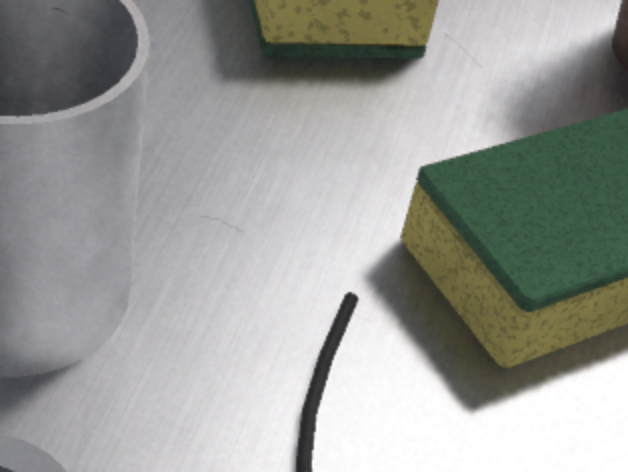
Query: Quick one: depth of the spot at pixel column 619, row 281 in centimeters? Tell me briefly.
Result: Roughly 44.7 centimetres.
Query: Verify: the spot at pixel column 567, row 273 has smaller depth from the camera than the mug seen at column 5, row 193. True or false?
Result: false
Query: Let me know the depth of the spot at pixel column 57, row 143. I need it in centimeters. Tell me briefly.
Result: 35.9 centimetres.
